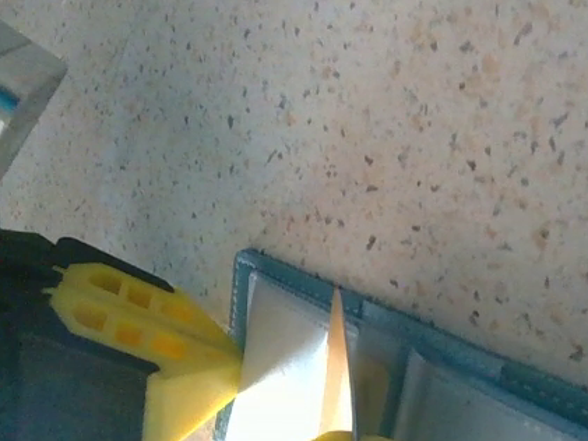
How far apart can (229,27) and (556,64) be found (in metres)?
0.115

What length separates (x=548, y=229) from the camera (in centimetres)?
11.0

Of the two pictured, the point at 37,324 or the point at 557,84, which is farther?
the point at 37,324

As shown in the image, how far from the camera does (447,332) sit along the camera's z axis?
12.8 cm

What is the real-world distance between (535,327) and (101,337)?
4.40 inches

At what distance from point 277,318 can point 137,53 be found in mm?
136

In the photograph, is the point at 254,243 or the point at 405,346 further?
the point at 254,243

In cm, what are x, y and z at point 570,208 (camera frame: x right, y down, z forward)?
(5.6, -0.3, 10.6)

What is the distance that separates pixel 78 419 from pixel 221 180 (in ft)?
0.290

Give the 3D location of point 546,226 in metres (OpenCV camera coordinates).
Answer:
(0.053, 0.001, 0.110)

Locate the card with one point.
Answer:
(338,373)

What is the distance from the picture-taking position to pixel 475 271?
0.122m

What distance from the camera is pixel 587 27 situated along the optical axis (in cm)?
10.3

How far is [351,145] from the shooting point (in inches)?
5.91

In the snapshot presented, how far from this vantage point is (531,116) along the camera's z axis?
11.2cm

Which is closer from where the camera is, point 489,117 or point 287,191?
point 489,117

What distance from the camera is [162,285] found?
190 millimetres

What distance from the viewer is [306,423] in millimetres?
154
